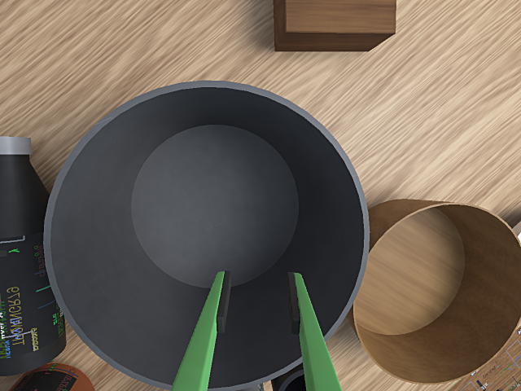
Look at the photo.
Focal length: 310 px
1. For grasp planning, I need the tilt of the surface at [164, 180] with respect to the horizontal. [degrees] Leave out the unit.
0
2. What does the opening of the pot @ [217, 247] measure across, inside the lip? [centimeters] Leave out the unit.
17.2
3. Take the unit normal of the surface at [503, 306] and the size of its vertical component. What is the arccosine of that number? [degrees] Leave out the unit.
84
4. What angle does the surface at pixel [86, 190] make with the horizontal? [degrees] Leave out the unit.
88
